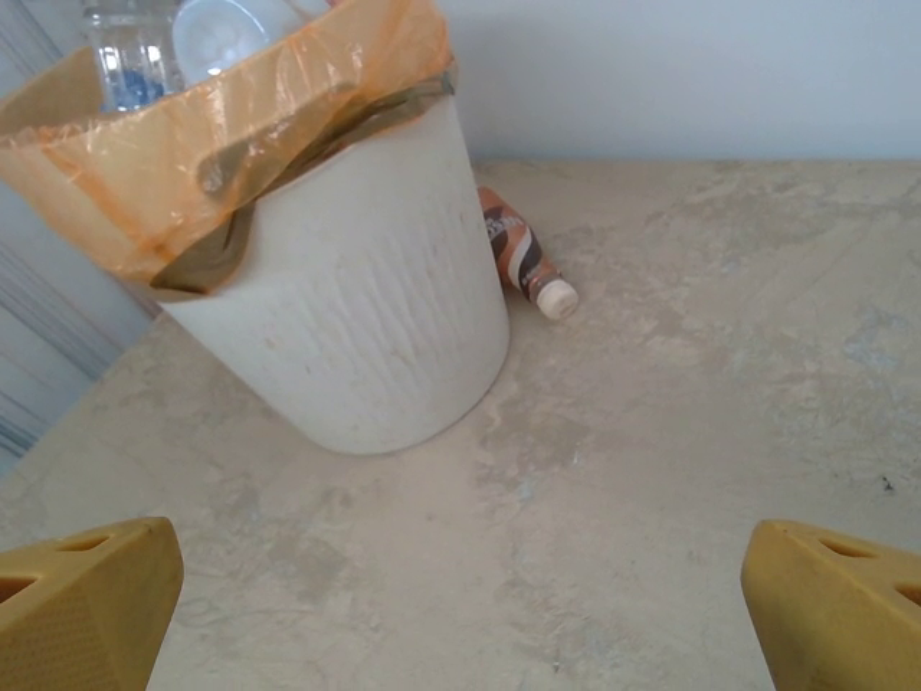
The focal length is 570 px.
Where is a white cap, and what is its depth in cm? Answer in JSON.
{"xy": [557, 298], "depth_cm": 47.3}
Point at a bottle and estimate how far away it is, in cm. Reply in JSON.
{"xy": [130, 32], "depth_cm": 28.9}
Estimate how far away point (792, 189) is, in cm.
51.3
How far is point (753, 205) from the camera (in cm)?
51.5
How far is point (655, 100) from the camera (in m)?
0.58
